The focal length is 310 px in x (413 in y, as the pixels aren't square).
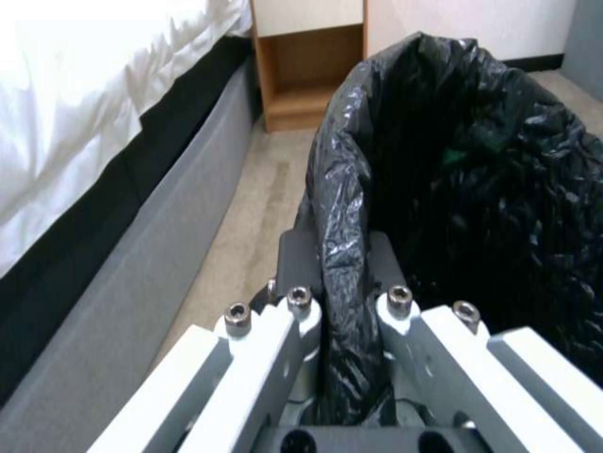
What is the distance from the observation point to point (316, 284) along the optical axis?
10.1 cm

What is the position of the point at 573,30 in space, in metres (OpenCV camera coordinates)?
(1.077, -0.580, 1.213)

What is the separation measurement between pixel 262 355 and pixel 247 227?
793 millimetres

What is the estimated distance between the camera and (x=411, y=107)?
0.542 feet

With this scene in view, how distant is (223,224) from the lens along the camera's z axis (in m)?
0.872

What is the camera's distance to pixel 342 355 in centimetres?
8.9

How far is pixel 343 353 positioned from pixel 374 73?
98 mm

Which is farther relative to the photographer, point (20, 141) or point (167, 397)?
point (20, 141)

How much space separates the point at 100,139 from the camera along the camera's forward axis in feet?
1.422

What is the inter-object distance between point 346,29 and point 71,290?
3.999ft

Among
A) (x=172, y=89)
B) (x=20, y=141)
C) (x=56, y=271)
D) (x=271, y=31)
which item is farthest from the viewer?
(x=271, y=31)

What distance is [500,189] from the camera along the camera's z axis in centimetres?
19.1

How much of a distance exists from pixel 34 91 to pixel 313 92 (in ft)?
3.457

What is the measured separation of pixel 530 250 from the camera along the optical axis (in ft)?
0.631

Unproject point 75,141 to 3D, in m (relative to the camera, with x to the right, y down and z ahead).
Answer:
(-0.292, -0.082, 0.394)

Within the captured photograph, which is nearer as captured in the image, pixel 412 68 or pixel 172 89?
pixel 412 68

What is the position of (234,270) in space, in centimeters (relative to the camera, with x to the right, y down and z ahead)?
(-16.2, 8.1, 74.8)

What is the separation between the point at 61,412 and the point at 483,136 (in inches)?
20.94

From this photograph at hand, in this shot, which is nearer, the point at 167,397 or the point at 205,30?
the point at 167,397

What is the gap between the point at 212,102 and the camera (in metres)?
0.931

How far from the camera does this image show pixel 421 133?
0.176 m

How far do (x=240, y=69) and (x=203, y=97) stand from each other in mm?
332

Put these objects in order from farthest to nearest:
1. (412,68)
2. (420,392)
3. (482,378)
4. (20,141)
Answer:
(20,141) > (412,68) > (420,392) > (482,378)
